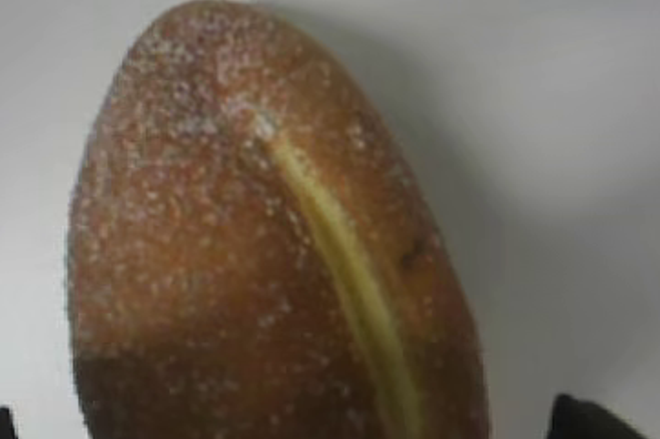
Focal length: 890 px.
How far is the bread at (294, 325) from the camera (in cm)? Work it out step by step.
True size ≈ 5.9 cm
Edge pixels: (81, 403), (451, 269)
Size in pixels = √((451 - 81)² + (403 - 269)²) = 394 px
Depth = focal length × true size / size in pixels = 890 × 5.9 / 394 = 13.3 cm
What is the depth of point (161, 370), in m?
0.12
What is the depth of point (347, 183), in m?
0.12
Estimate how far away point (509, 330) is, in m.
0.19
